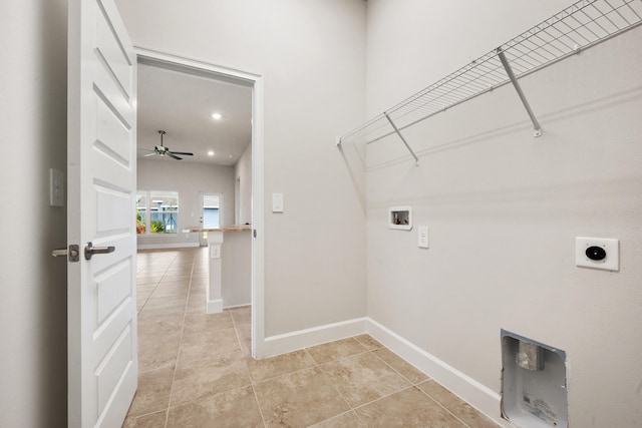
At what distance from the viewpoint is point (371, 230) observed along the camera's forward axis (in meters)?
2.13

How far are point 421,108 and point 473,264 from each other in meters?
1.03

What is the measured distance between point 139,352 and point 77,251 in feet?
5.09

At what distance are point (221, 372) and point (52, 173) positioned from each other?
4.77 feet

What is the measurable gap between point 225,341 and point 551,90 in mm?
2612

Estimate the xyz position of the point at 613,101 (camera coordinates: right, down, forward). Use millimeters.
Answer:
(1033, -397, 874)

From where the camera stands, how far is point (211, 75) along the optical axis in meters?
1.72

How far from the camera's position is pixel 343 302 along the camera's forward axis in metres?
2.10

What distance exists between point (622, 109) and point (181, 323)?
3.28m

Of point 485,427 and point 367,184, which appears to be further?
point 367,184

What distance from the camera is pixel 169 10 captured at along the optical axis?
61.0 inches

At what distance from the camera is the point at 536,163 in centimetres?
108

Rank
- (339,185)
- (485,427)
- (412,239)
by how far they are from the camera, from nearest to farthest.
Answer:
(485,427) < (412,239) < (339,185)

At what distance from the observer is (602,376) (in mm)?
902

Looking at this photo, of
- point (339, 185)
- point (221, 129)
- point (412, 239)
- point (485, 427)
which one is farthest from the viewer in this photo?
point (221, 129)

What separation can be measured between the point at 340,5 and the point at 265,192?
1730 millimetres

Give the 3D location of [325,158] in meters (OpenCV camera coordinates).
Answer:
(0.04, -0.45, 2.03)

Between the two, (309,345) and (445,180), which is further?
(309,345)

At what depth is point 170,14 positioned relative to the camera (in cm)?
155

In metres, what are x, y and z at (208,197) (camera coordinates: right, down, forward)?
(-4.11, -0.58, 9.01)

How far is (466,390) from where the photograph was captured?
53.1 inches

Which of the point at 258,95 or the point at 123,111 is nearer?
the point at 123,111

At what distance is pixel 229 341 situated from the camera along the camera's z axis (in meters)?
2.10
